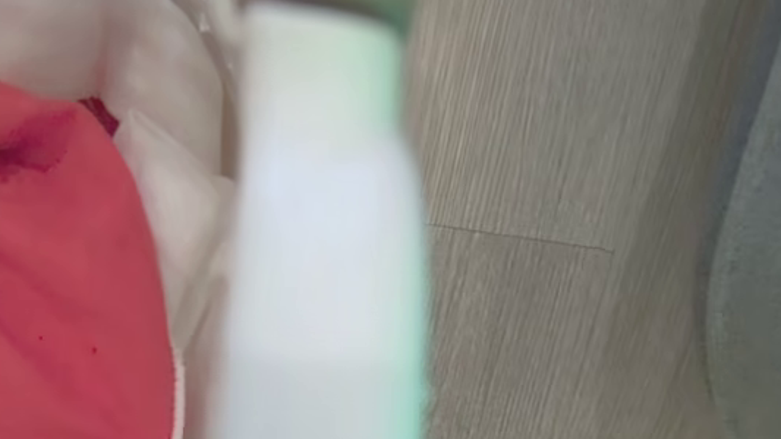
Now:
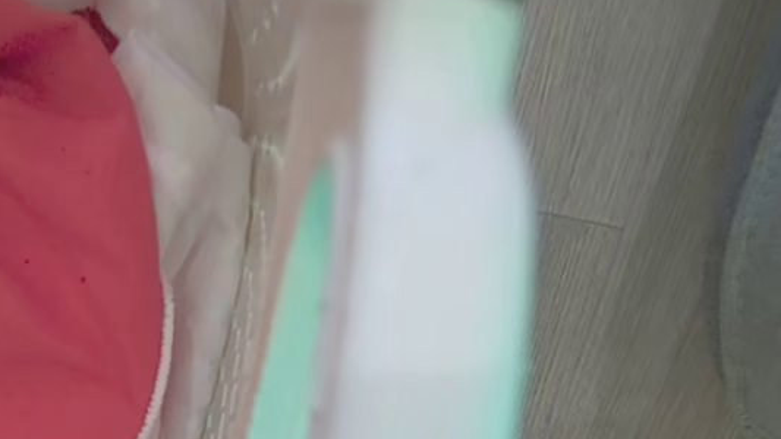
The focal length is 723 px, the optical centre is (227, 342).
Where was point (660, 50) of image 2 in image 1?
[641, 73]
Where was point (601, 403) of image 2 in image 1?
[601, 424]
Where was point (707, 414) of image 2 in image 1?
[709, 431]
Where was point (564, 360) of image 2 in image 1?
[562, 384]
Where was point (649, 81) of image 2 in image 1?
[633, 104]
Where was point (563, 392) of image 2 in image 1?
[562, 416]
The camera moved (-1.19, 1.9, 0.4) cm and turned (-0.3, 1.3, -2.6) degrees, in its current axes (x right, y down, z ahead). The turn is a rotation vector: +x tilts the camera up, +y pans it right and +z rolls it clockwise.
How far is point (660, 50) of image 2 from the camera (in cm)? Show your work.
Same point in image 1: (641, 73)
Lens distortion: small
Corrected for the turn = (641, 73) rotated by (0.3, -1.3, 2.6) degrees = (632, 91)
Parallax in y = 91 - 50 = 41 px
Pixels from centre = 91 - 342 = -251 px
Depth = (focal length × move down - pixels from centre × move ahead) / parallax = (723 × 1.9 - (-251) × 0.4) / 41 = (1373.7 - (-100.4)) / 41 = 1474.1 / 41 = 36.0 cm
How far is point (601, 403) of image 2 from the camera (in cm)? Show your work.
Same point in image 1: (601, 424)
Lens distortion: small
Corrected for the turn = (601, 424) rotated by (0.3, -1.3, 2.6) degrees = (576, 436)
Parallax in y = 436 - 403 = 33 px
Pixels from centre = 436 - 342 = 94 px
Depth = (focal length × move down - pixels from centre × move ahead) / parallax = (723 × 1.9 - 94 × 0.4) / 33 = (1373.7 - 37.6) / 33 = 1336.1 / 33 = 40.5 cm
